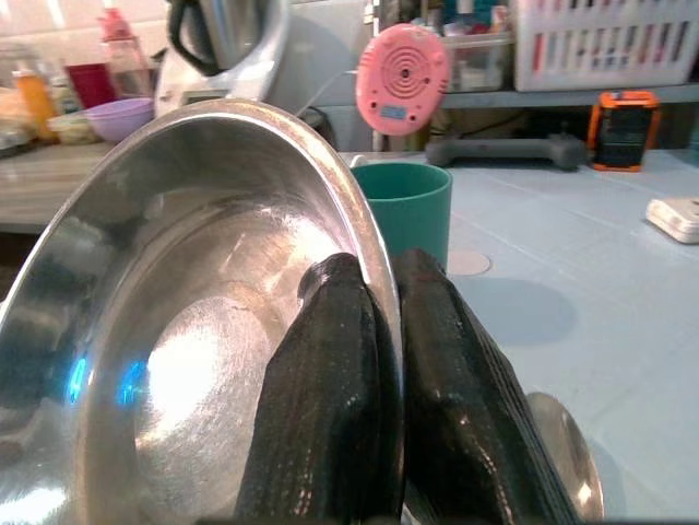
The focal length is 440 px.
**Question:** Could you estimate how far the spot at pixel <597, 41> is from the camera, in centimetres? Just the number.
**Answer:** 56.3

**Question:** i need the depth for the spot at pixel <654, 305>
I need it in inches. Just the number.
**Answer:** 11.7

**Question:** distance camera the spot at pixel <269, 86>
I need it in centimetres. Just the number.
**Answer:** 84.1

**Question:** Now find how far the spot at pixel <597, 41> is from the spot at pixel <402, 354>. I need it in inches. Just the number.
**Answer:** 25.7

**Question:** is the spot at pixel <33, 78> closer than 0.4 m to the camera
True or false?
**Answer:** false

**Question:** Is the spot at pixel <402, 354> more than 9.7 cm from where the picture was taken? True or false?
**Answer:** false

